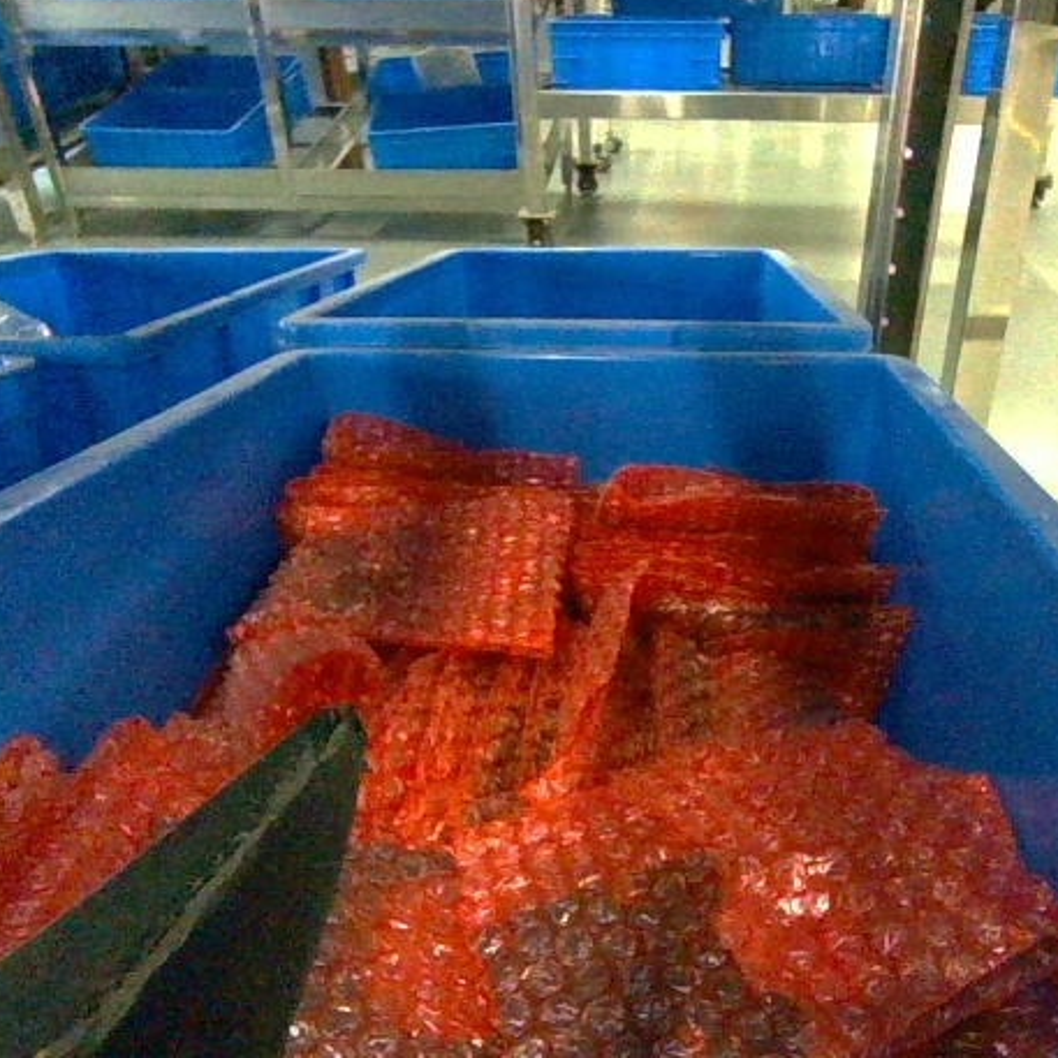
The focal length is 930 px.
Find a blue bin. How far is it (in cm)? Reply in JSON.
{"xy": [714, 299], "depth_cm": 97.3}
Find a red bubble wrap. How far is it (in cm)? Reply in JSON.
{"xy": [447, 577], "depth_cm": 40.4}
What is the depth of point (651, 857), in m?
0.251
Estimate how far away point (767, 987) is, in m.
0.217
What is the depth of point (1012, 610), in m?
0.294
